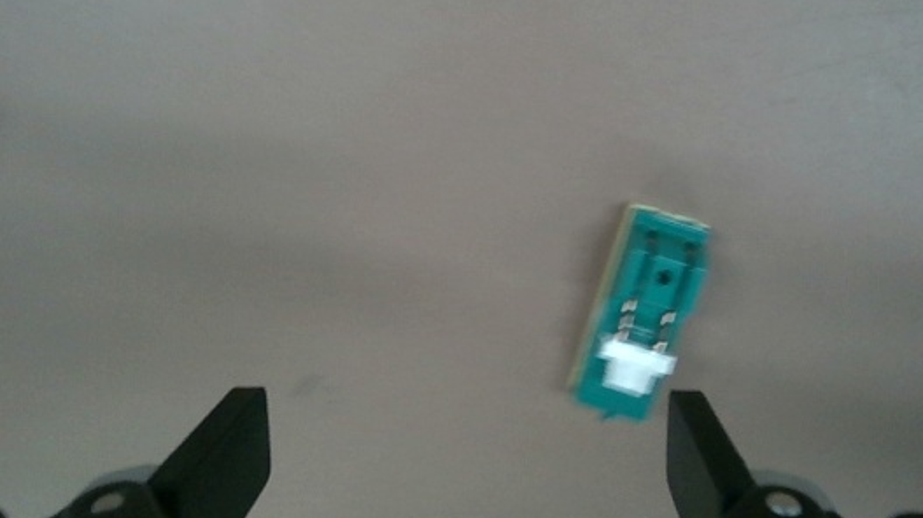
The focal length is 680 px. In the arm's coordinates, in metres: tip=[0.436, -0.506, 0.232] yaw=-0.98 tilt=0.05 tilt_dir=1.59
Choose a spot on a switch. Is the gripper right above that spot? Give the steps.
Switch: pixel (645, 308)
Where the gripper would land: (510, 249)
Gap right in the image ≈ 0.074 m
Gap up in the image ≈ -0.026 m
Image right, in the arm's axes = (cos(yaw), sin(yaw)) = (cos(-0.98), sin(-0.98)) = (0.557, -0.830)
Image up, in the arm's axes = (-sin(yaw), cos(yaw)) = (0.830, 0.557)
Move = gap right * image right + gap up * image up = 0.074 * (0.557, -0.830) + (-0.026) * (0.830, 0.557) = (0.020, -0.076) m
Goal = tip + move = (0.436, -0.506) + (0.020, -0.076) = (0.456, -0.582) m
Distance to move = sqrt(0.020^2 + (-0.076)^2) = 0.079 m
Lined up (within 0.02 m)? 0.079 >= 0.02, so no
